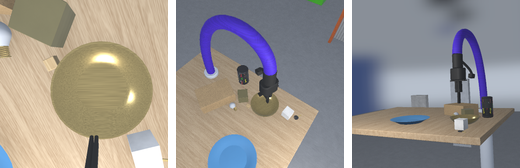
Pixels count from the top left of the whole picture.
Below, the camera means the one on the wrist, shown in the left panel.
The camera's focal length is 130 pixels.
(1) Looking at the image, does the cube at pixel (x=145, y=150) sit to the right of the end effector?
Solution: Yep
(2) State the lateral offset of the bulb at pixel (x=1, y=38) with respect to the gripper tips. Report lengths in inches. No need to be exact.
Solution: 6 in to the left
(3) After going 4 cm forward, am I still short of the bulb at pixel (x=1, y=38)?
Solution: Yep
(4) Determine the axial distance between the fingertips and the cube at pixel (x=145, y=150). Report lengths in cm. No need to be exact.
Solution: About 6 cm
